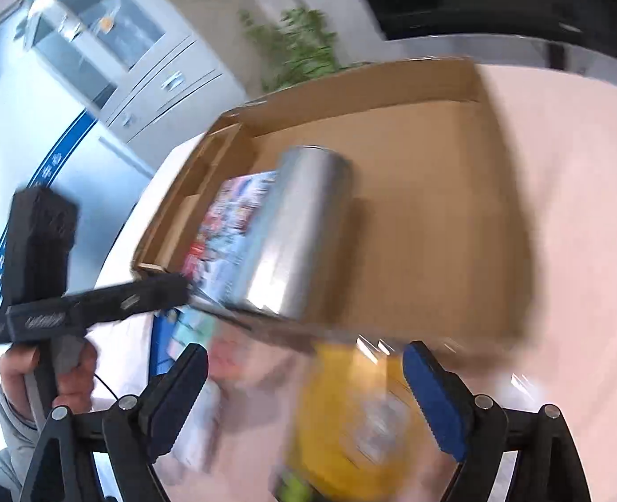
1. How far away does the spot at pixel 124,119 sit from the point where this was shot?
a. 768 millimeters
b. 1086 millimeters
b
2. How far away does the spot at pixel 176,112 sit from the point where this was shot?
a. 711 millimeters
b. 999 millimeters
b
3. How far away does the spot at pixel 250,76 sit from the point where this was shot?
a. 2239 millimeters
b. 1397 millimeters
c. 872 millimeters
d. 544 millimeters
c
4. How far away does the spot at pixel 366,57 sit from the point where this was shot?
a. 1382 millimeters
b. 936 millimeters
b
5. How far away does the spot at pixel 176,106 sit from the point where this was shot?
a. 1438 millimeters
b. 650 millimeters
c. 437 millimeters
d. 967 millimeters
d
6. How far away does the spot at pixel 139,137 sit from the point where this was shot?
a. 635 millimeters
b. 1212 millimeters
c. 333 millimeters
d. 175 millimeters
b
7. If I'm looking through this camera, how far away is the spot at pixel 216,100?
a. 423 millimeters
b. 93 millimeters
c. 199 millimeters
d. 900 millimeters
d
